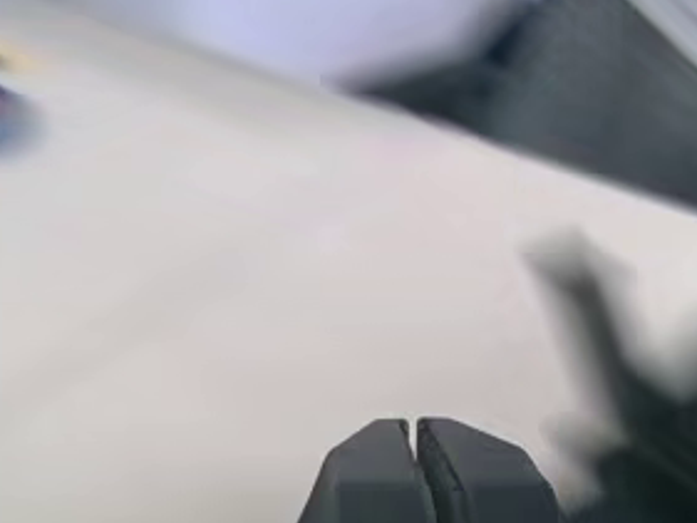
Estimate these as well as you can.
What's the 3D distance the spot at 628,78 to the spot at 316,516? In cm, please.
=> The distance is about 91.9 cm.
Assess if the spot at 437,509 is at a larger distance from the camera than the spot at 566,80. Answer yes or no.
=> no
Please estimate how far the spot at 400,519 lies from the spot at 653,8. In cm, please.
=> approx 90.3 cm
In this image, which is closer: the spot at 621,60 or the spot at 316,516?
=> The spot at 316,516 is nearer the lens.
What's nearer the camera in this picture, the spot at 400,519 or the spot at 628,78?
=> Looks like the spot at 400,519.
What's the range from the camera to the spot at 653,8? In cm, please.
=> Somewhere near 89.8 cm.
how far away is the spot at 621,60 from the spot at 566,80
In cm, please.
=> They're about 5.4 cm apart.
